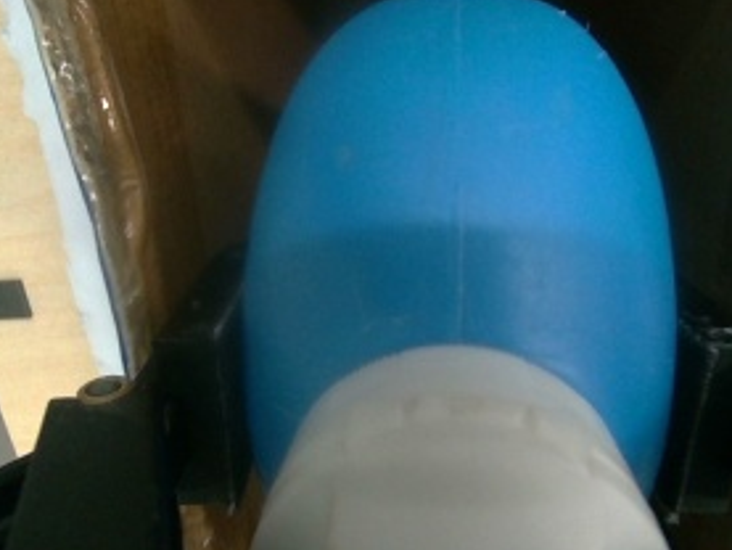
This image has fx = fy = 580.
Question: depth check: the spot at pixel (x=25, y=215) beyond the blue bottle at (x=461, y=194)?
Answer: yes

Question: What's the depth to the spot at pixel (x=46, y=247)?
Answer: Roughly 11.1 in from the viewpoint.

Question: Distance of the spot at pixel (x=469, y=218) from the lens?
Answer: Depth: 2.7 in.

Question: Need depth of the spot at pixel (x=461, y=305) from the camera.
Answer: It's roughly 2.7 in from the lens.

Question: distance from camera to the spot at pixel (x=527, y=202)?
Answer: Around 2.7 in.

